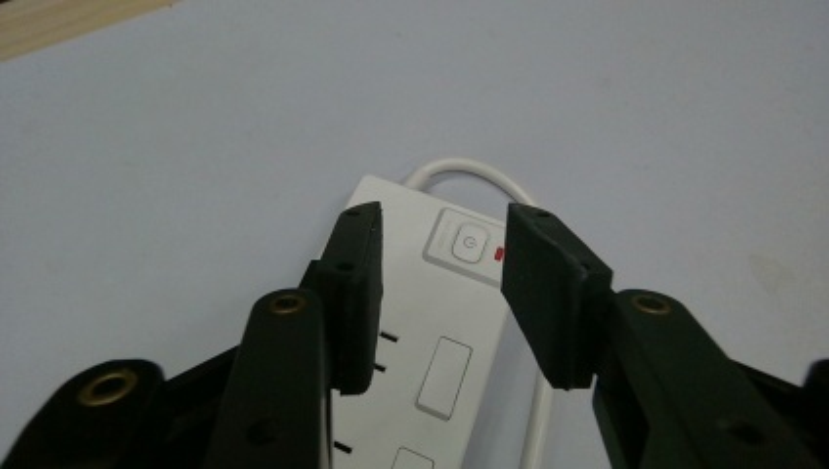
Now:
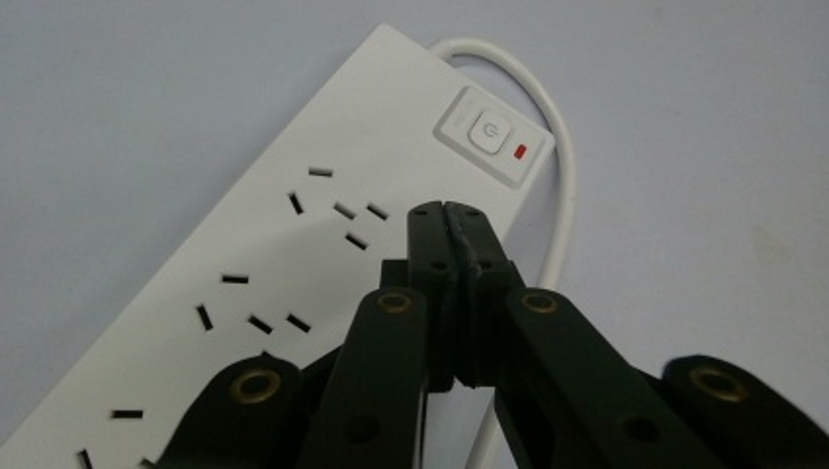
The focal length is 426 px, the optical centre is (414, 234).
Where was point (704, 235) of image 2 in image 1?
[699, 277]
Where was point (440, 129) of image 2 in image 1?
[427, 252]
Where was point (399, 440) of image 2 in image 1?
on the gripper
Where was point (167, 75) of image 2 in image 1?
[210, 254]
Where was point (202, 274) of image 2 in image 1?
hidden
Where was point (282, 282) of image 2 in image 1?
hidden
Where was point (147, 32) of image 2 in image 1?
[192, 224]
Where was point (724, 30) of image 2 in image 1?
[673, 81]
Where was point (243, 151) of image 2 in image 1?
hidden
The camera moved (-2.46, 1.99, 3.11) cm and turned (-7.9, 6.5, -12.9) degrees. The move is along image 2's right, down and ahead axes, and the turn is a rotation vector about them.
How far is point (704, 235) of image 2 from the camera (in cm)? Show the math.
Match in image 1: (699, 277)
Lens distortion: small
With the camera's turn undone = (699, 277) rotated by (7.9, -6.5, 12.9) degrees = (622, 270)
Disparity in x = 622 − 704 = -82 px
Pixels from centre = 622 − 414 = 208 px
Depth = (focal length × move right − pixels from centre × move ahead) ÷ disparity = (426 × (-2.46) − 208 × 3.11) ÷ (-82) = (-1047.96 − 646.88) ÷ (-82) = -1694.84 ÷ (-82) = 20.7 cm
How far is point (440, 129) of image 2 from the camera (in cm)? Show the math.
Match in image 1: (427, 252)
Lens distortion: small
With the camera's turn undone = (427, 252) rotated by (7.9, -6.5, 12.9) degrees = (381, 191)
Disparity in y = 191 − 129 = 62 px
Pixels from centre = 191 − 234 = -43 px
Depth = (focal length × move down − pixels from centre × move ahead) ÷ disparity = (426 × 1.99 − (-43) × 3.11) ÷ 62 = (847.74 − (-133.73)) ÷ 62 = 981.47 ÷ 62 = 15.8 cm
